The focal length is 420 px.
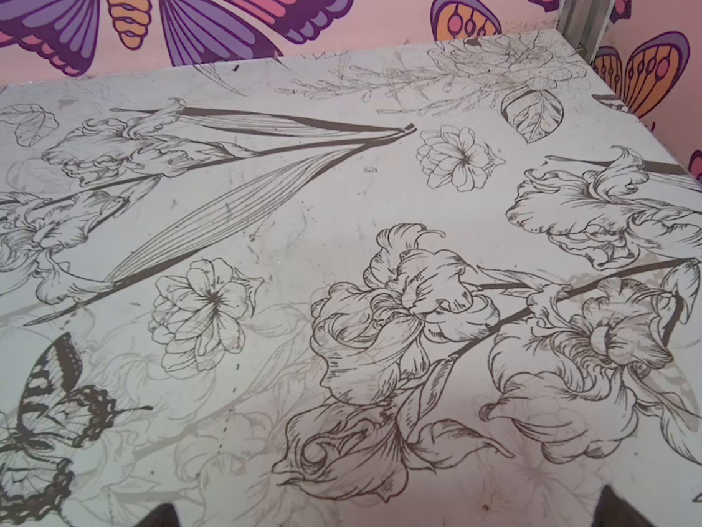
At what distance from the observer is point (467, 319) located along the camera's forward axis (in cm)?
20.0

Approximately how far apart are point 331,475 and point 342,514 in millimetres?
14

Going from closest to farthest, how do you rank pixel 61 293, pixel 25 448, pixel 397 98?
1. pixel 25 448
2. pixel 61 293
3. pixel 397 98

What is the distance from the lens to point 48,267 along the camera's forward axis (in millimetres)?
243

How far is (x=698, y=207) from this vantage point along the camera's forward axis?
0.233 meters

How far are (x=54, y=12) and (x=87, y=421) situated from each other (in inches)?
13.48

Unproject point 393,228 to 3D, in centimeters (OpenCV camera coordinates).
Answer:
(2.6, -1.8, 24.1)

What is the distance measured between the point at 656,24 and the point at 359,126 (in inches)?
10.43

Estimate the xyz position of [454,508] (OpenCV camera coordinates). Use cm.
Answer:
(3.9, 8.5, 14.9)

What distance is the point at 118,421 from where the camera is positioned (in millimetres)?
184

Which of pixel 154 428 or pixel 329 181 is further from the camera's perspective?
pixel 329 181

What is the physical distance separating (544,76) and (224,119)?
251mm

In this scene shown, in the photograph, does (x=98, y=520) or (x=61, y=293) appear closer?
(x=98, y=520)

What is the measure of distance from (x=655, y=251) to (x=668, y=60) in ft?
0.674

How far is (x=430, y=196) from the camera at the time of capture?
0.256 m

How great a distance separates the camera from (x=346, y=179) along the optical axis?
10.68 inches

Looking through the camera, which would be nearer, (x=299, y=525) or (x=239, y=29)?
(x=299, y=525)

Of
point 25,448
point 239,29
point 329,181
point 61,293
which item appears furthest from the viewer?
point 239,29

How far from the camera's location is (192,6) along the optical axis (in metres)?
0.382

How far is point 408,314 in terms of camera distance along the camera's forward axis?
0.672 feet

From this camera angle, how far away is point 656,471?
0.149 m

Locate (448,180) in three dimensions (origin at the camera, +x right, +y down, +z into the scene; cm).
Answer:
(6.2, -4.8, 26.3)

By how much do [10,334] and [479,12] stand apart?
0.430 m
